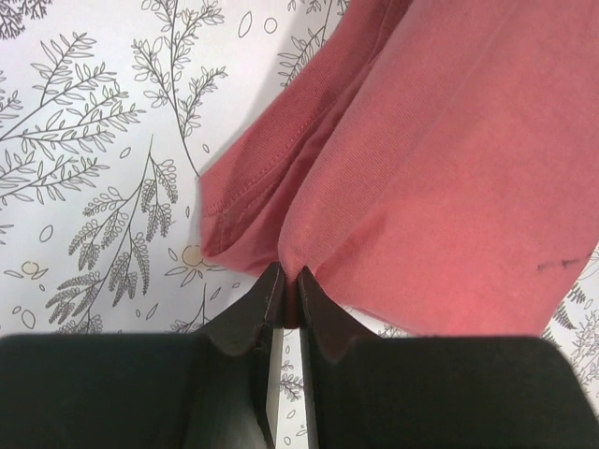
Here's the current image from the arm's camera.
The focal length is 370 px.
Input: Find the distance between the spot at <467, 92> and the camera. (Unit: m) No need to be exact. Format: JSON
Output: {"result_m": 0.18}
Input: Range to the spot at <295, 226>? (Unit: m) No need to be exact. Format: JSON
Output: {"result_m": 0.14}
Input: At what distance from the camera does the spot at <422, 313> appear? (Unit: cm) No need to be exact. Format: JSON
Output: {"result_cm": 21}
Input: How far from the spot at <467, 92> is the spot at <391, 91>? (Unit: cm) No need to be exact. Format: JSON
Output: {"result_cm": 6}
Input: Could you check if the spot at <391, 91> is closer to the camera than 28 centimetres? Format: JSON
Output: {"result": true}
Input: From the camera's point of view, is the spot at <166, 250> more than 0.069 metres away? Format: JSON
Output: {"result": true}
